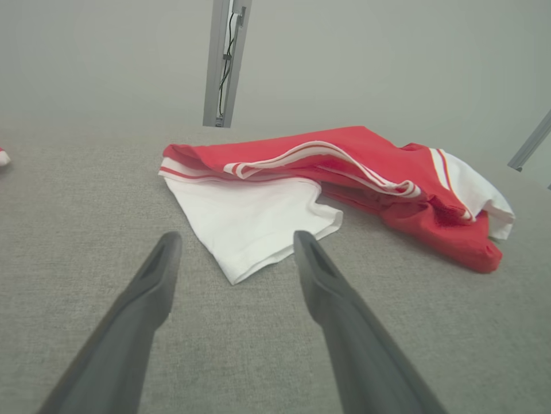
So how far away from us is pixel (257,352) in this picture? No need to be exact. 155 mm
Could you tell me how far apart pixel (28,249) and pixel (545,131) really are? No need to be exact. 1286 mm
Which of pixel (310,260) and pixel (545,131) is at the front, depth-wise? pixel (310,260)
